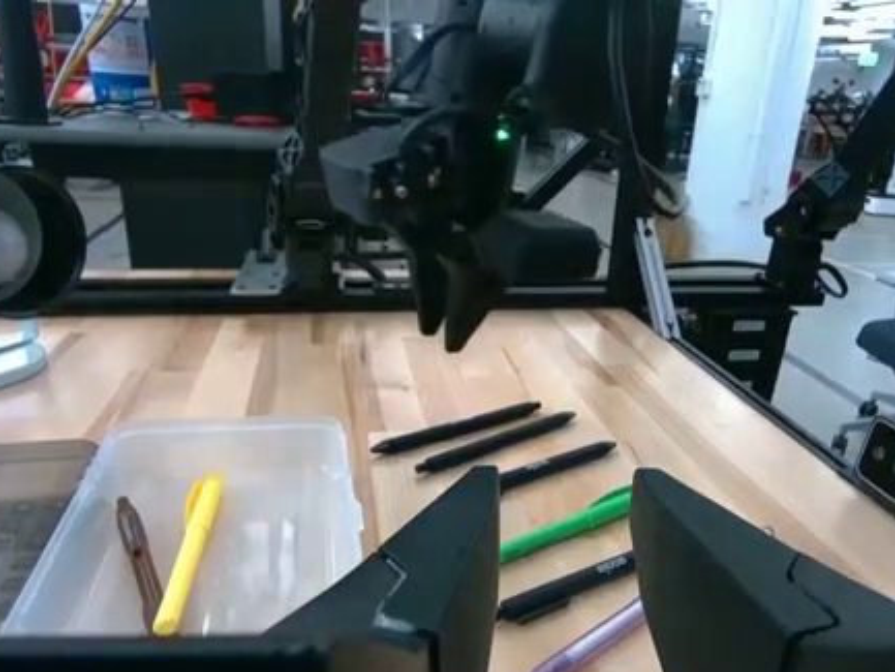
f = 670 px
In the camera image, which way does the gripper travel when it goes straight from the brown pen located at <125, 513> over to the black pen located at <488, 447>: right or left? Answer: right
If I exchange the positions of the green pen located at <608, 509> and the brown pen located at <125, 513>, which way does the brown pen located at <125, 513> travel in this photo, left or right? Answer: right
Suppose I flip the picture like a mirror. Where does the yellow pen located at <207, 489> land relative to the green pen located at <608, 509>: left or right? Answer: right
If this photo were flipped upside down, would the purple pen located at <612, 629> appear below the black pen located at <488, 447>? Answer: no
